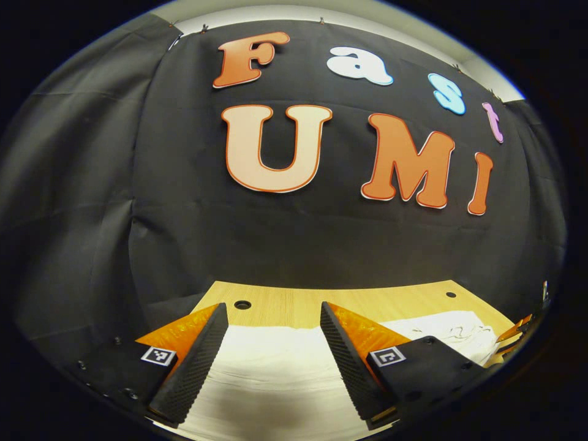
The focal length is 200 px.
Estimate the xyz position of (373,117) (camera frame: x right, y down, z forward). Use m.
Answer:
(0.265, -0.373, 0.510)

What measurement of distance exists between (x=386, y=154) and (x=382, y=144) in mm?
40

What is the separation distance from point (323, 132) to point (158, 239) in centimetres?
69.7

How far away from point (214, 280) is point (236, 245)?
20.2 centimetres

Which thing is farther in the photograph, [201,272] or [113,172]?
[201,272]

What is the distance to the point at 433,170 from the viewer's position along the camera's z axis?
0.550 meters

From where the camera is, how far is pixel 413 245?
0.647 meters

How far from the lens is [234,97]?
1.617 ft

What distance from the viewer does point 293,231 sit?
0.625m

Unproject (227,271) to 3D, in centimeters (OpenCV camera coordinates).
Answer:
(-24.3, 21.5, 67.0)

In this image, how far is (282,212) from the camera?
608 millimetres

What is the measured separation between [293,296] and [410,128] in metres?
0.784

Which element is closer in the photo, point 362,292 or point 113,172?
point 113,172

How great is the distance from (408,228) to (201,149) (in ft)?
2.541

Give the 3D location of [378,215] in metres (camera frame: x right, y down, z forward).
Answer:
(0.282, -0.021, 0.612)

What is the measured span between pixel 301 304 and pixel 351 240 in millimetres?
294

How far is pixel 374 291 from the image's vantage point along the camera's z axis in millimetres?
673

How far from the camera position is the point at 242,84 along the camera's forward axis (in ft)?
1.578

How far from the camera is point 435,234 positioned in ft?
2.037

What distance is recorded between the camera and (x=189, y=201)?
22.85 inches
